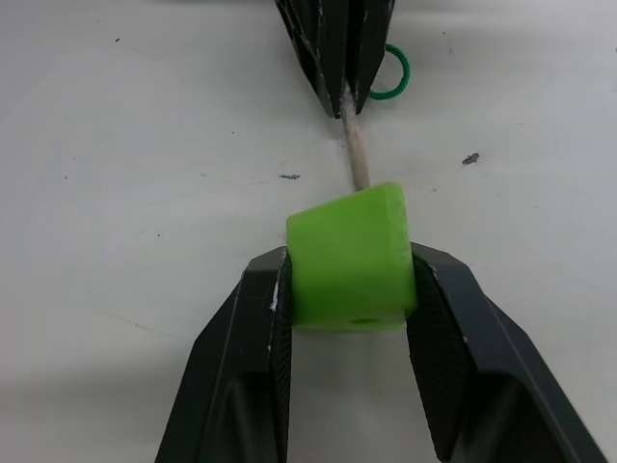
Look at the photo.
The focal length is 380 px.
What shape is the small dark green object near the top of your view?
A ring
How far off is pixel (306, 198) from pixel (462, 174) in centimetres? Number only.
5.1
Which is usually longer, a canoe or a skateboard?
A canoe is usually much longer than a skateboard.
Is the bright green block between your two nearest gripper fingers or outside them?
Between
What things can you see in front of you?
A green block, a thin stick, a green ring, and black gripper fingers
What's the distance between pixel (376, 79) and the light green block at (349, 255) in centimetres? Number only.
7.4
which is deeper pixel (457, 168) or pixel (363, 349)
pixel (457, 168)
